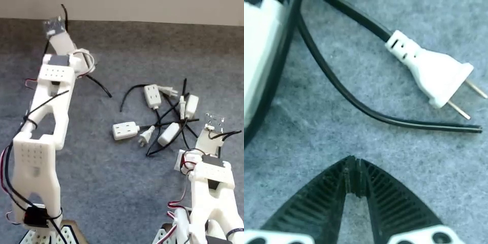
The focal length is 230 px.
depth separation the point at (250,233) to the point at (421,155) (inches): 2.1
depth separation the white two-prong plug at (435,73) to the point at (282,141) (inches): 0.8
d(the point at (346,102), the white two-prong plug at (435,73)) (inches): 2.0
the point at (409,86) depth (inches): 5.0
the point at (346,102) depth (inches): 5.1
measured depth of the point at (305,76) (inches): 5.1
